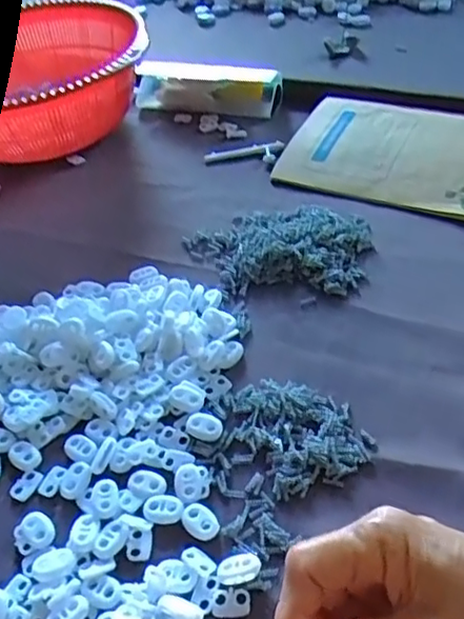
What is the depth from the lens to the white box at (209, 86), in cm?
66.1
